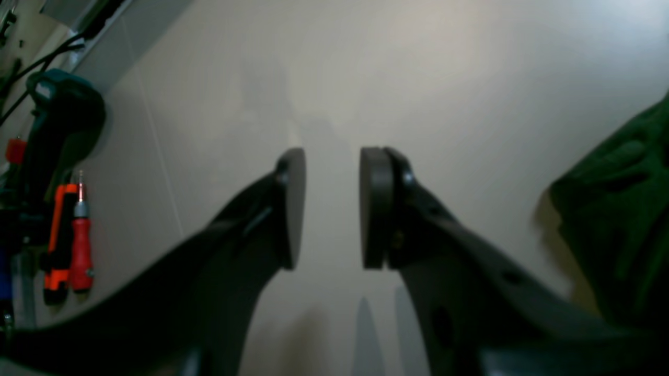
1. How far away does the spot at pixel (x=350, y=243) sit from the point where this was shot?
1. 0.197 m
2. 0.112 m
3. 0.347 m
1
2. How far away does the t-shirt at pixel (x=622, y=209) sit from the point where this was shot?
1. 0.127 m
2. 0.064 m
1
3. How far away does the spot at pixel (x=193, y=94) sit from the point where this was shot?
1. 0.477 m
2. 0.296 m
2
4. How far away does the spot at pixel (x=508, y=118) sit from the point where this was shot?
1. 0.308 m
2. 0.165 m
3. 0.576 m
2
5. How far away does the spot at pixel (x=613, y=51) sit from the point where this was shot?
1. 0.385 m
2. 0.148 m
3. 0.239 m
2
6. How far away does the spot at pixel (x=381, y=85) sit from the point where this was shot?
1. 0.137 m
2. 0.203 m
2
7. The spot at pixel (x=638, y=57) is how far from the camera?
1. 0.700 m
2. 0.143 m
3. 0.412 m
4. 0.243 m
2
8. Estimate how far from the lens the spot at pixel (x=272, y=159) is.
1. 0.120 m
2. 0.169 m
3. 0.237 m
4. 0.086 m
3
